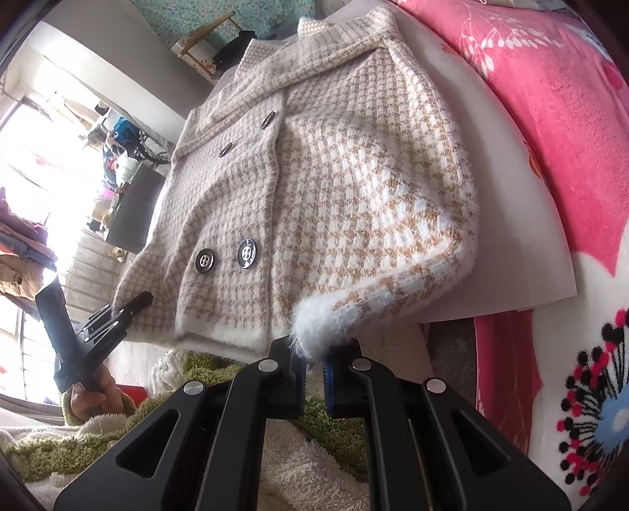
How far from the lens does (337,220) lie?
181mm

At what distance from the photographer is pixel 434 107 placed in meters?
0.147

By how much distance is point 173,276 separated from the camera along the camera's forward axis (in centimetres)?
28.0

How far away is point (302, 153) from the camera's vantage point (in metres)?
0.222

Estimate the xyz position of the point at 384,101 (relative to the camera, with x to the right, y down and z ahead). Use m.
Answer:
(0.072, -0.159, 0.198)

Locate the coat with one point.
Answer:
[334, 197]

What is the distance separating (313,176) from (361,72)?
16.2 cm

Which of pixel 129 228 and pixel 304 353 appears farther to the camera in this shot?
pixel 129 228

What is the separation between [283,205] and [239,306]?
0.100m

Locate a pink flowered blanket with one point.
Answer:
(570, 118)

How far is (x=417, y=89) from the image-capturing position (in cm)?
16.2

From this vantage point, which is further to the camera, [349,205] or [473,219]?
[349,205]

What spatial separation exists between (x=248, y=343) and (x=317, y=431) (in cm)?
9.1

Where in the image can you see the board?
[523,236]

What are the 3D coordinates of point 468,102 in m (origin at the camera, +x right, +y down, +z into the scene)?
(0.138, -0.139, 0.146)

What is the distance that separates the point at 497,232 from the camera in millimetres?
120

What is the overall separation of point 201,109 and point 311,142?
426 mm

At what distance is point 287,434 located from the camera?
0.137 metres

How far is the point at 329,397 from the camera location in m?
0.073

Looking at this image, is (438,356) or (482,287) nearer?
(482,287)
